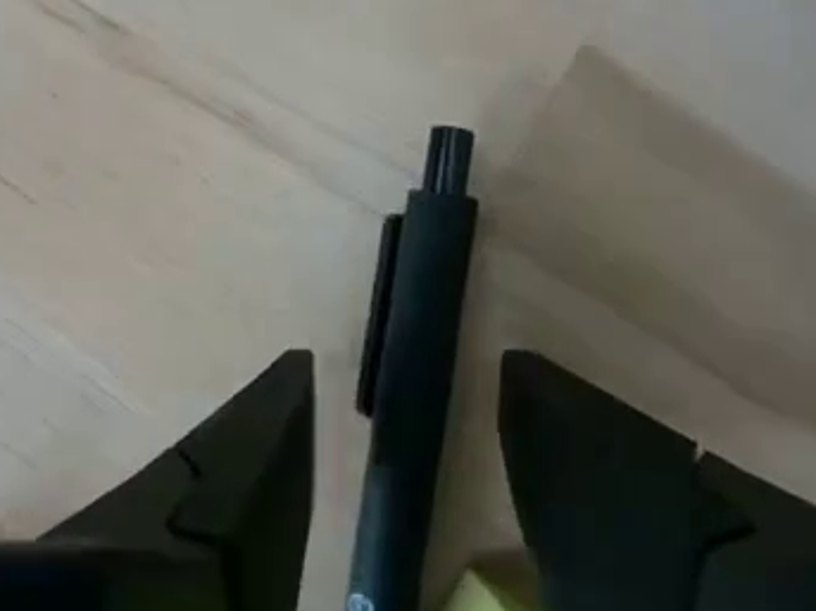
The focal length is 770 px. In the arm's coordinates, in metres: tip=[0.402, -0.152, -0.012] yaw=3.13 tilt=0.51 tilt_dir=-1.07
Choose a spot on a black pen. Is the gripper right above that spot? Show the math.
Black pen: pixel (429, 236)
Where the gripper would land: (423, 392)
Gap right in the image ≈ 0.004 m
Gap up in the image ≈ 0.021 m
Image right, in the arm's axes = (cos(yaw), sin(yaw)) = (cos(3.13), sin(3.13)) = (-1.000, 0.012)
Image up, in the arm's axes = (-sin(yaw), cos(yaw)) = (-0.012, -1.000)
Move = gap right × image right + gap up × image up = 0.004 × (-1.000, 0.012) + 0.021 × (-0.012, -1.000) = (-0.004, -0.021) m
Target = tip + move = (0.402, -0.152) + (-0.004, -0.021) = (0.398, -0.173) m
Length of the move = √((-0.004)² + (-0.021)²) = 0.021 m
Lined up (within 0.02 m)? 0.021 ≥ 0.02, so no
